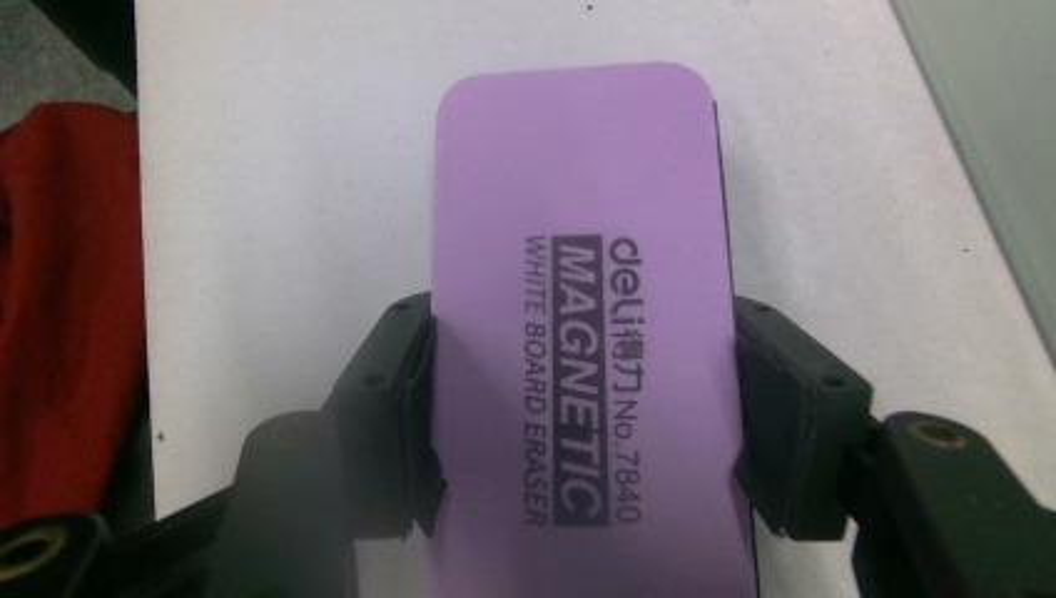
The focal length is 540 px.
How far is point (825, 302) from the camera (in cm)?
11.1
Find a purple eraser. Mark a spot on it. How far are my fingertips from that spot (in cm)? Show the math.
Where the fingertips would meet: at (569, 340), depth ≈ 11.2 cm
Purple eraser: at (589, 412), depth ≈ 9.0 cm
Forward = object depth - fingertip depth = 9.0 - 11.2 = -2.2 cm
Right of the fingertips ≈ 0.1 cm
Down from the fingertips ≈ 1.0 cm
Total distance = √(forward² + right² + down²) = √((-2.2)² + 0.1² + 1.0²) = 2.4 cm
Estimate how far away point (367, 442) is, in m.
0.071
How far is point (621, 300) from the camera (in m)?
0.092
